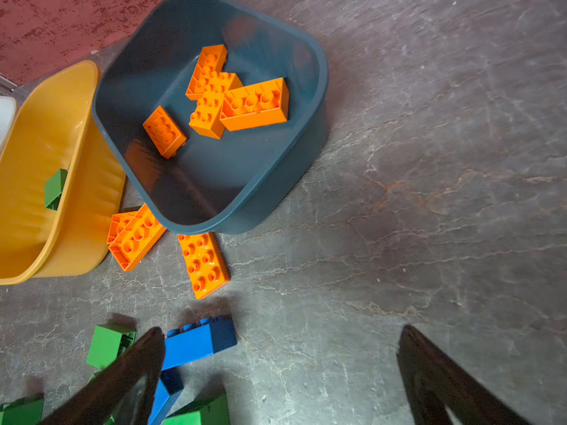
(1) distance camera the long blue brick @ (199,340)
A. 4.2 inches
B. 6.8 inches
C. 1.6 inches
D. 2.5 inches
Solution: B
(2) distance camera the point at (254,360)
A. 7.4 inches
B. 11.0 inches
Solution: A
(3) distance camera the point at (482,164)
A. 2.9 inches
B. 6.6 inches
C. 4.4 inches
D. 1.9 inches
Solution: B
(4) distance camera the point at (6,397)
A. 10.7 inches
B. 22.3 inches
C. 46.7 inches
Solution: A
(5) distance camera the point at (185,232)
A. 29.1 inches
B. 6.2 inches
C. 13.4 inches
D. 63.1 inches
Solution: B
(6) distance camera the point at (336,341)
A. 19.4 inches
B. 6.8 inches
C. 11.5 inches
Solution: B
